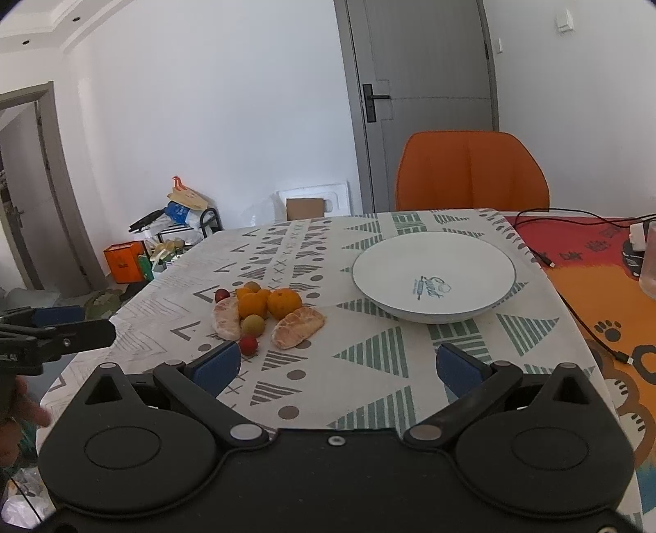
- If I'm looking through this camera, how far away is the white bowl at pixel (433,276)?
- 40.7 cm
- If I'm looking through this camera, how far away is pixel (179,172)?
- 190.3 cm
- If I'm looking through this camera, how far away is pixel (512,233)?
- 46.3 cm
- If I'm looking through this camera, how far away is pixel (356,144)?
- 170.5 cm
